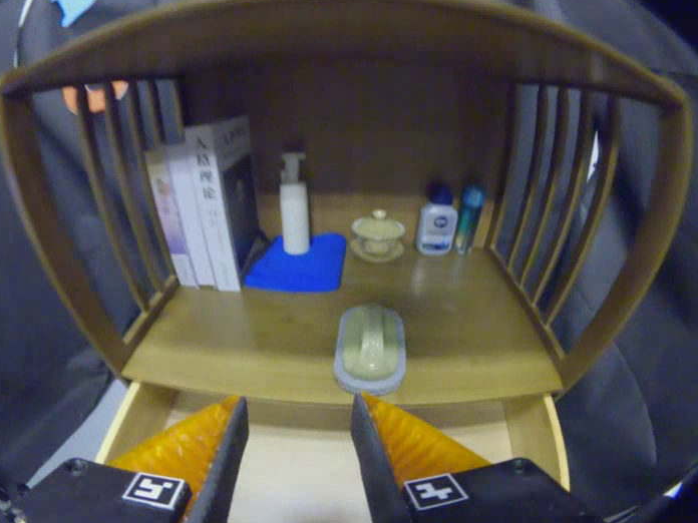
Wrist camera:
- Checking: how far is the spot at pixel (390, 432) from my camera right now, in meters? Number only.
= 0.108
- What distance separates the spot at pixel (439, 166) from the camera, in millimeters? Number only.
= 495
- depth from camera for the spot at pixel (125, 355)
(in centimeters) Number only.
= 30.2
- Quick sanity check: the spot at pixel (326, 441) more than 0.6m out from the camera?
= No
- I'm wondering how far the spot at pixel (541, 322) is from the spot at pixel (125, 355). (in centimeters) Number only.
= 53.8
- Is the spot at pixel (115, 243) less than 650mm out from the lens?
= Yes
